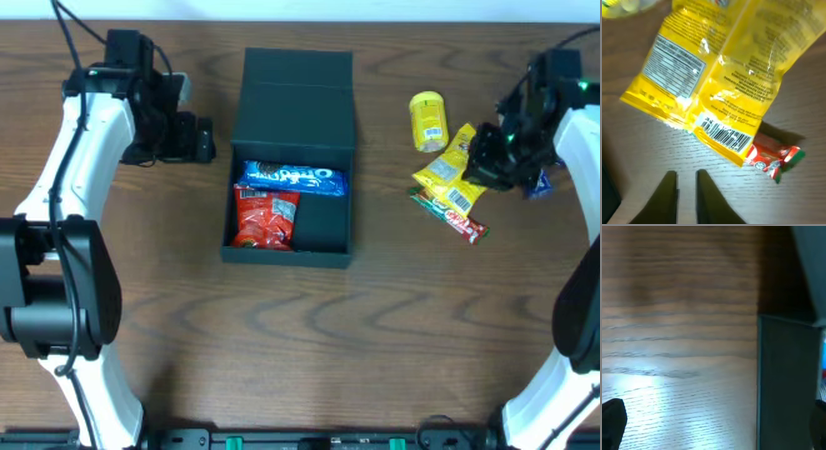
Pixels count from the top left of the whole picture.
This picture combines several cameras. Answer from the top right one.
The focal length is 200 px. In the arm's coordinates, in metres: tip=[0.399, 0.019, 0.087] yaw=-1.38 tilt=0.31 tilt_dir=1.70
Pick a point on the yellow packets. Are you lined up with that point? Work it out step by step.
Yellow packets: pixel (736, 74)
Spot straight below the gripper: (709, 128)
Offset right in the image ~ 0.015 m
Offset up in the image ~ 0.041 m
Image right, in the arm's axes = (cos(yaw), sin(yaw)) = (cos(-1.38), sin(-1.38)) = (0.190, -0.982)
Image up, in the arm's axes = (-sin(yaw), cos(yaw)) = (0.982, 0.190)
Move = offset right * image right + offset up * image up = 0.015 * (0.190, -0.982) + 0.041 * (0.982, 0.190) = (0.043, -0.007) m
Target = tip + move = (0.399, 0.019) + (0.043, -0.007) = (0.442, 0.012) m
Distance to move = sqrt(0.043**2 + (-0.007)**2) = 0.044 m
Lined up (within 0.02 m)? 0.044 >= 0.02, so no
